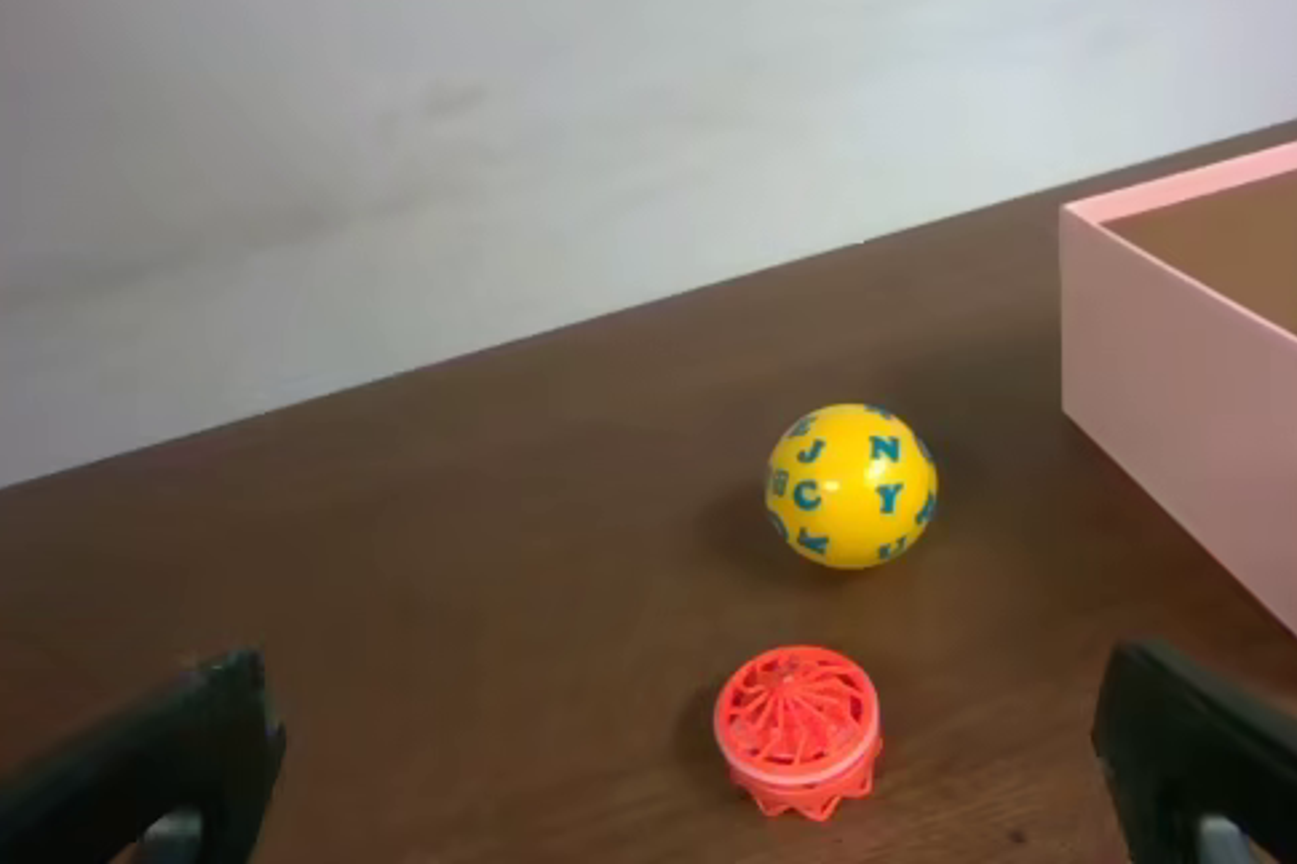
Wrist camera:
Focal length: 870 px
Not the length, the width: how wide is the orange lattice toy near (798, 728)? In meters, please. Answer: Roughly 0.051 meters.
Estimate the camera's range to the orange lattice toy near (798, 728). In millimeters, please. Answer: Roughly 266 millimeters.
